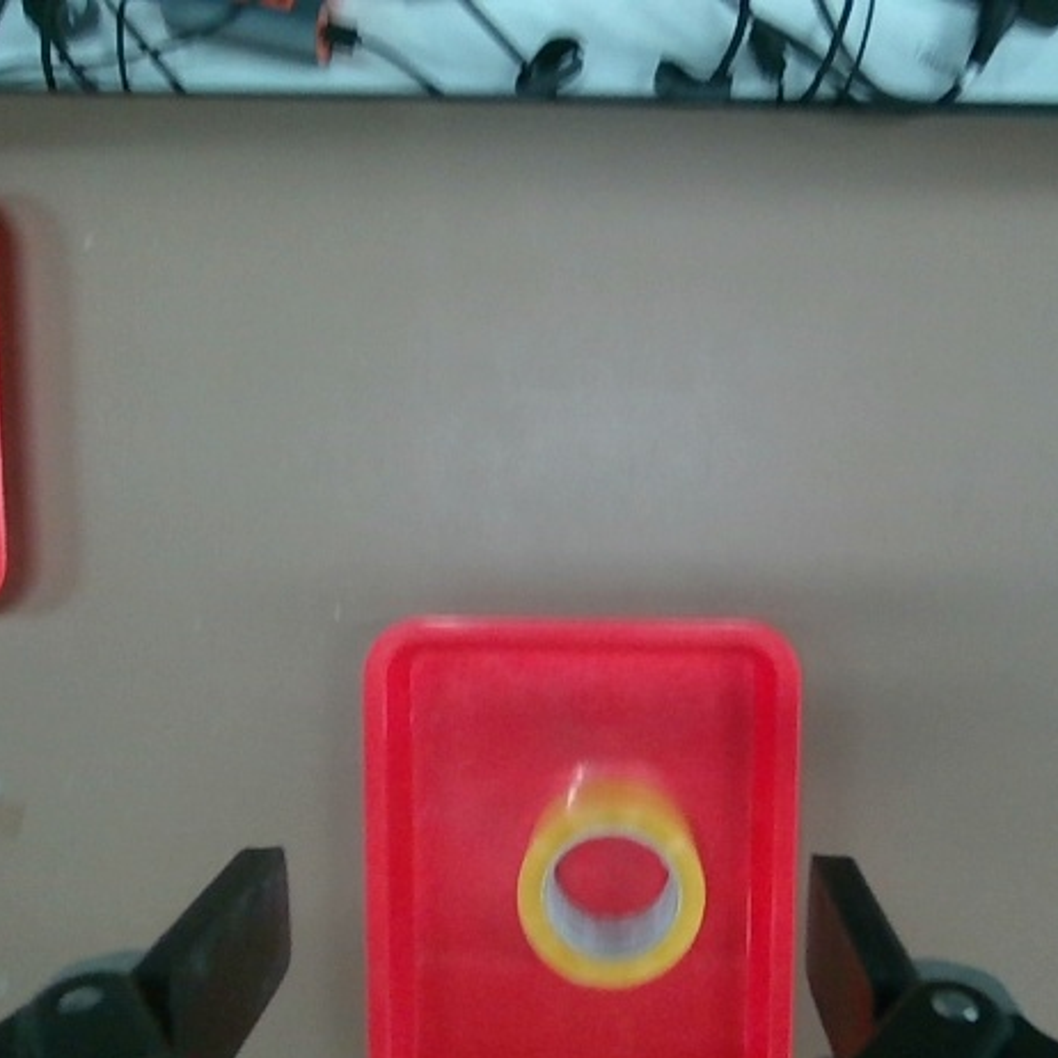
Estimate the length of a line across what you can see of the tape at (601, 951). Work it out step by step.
True size ≈ 11.0 cm
Edge pixels: (518, 883), (704, 883)
Size in pixels = 704 − 518 = 186 px
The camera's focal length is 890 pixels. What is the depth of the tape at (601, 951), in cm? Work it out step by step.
Distance = focal length × true size / size in pixels = 890 × 11.0 / 186 = 52.6 cm
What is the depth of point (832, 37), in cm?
53.2
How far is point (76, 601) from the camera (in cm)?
56.6
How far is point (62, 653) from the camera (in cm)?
56.8
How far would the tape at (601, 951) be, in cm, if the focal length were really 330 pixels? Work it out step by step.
Distance = focal length × true size / size in pixels = 330 × 11.0 / 186 = 19.5 cm
